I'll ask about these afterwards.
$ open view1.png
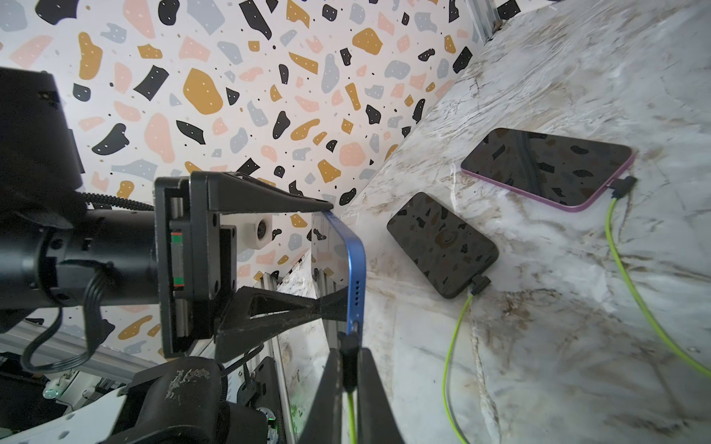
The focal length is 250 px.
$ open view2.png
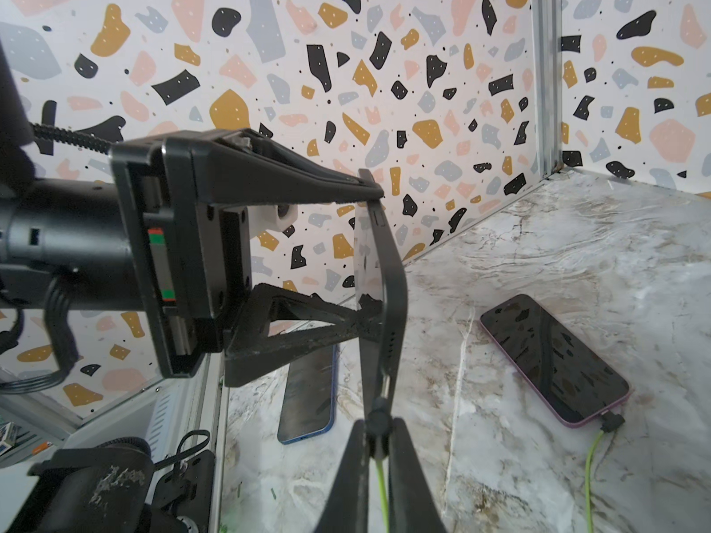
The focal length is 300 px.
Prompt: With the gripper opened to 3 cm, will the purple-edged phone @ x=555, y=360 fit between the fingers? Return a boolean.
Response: False

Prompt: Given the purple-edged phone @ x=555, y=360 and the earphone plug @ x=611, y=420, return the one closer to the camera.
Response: The earphone plug

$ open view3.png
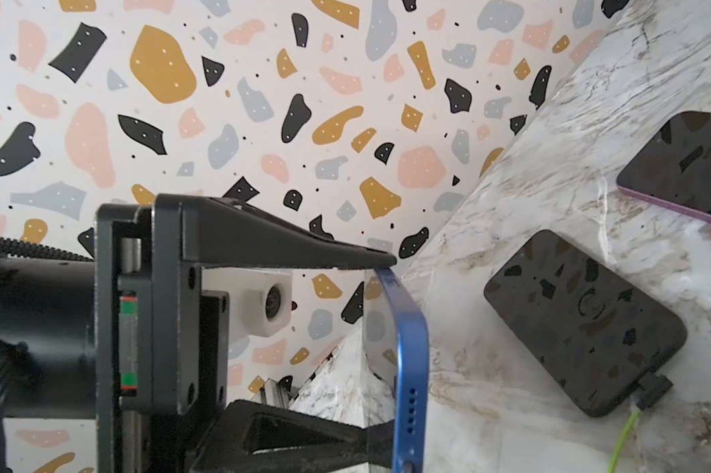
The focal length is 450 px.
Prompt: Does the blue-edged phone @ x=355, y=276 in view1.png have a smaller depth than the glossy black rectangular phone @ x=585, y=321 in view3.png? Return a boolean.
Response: True

